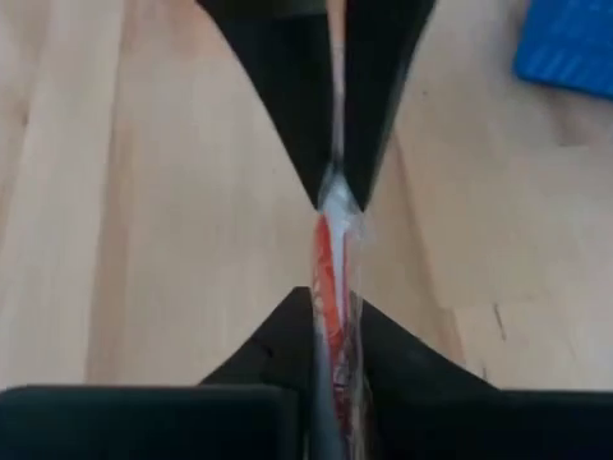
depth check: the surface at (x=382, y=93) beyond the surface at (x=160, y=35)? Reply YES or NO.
NO.
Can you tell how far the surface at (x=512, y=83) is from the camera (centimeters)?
20.2 cm.
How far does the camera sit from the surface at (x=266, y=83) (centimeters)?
10.0 cm.
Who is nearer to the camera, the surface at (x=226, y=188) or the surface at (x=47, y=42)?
The surface at (x=226, y=188).
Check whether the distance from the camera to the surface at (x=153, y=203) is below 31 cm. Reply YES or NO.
YES.
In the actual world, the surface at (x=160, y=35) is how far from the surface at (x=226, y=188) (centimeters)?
11.1 cm.
